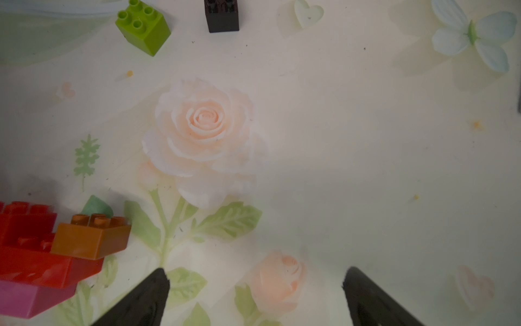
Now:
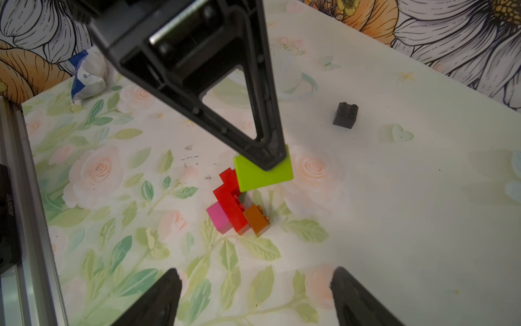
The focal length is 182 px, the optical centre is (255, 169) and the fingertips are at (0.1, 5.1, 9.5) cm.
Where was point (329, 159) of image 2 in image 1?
[223, 96]
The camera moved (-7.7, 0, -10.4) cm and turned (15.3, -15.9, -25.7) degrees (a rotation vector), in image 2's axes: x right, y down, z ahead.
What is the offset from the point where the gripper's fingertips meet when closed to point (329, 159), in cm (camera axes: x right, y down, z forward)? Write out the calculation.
Match in image 1: (223, 96)
Lens distortion: small
With the camera's turn undone = (223, 96) rotated by (-15.3, 15.9, 25.7) degrees = (295, 151)
Parallax in x = 295 - 329 = -34 px
Pixels from centre = 295 - 255 = 40 px
Depth = (focal length × move right - pixels from centre × move ahead) / parallax = (182 × (-7.7) - 40 × (-10.4)) / (-34) = (-1401.4 - (-416)) / (-34) = -985.4 / (-34) = 29.0 cm
Right of the camera ≈ 11.6 cm
Down from the camera ≈ -1.5 cm
From the fingertips = (right, down, depth) - fingertips = (11.6, -1.5, 29.0) - (0.1, 5.1, 9.5) = (11.5, -6.6, 19.5) cm
Between the fingers? no
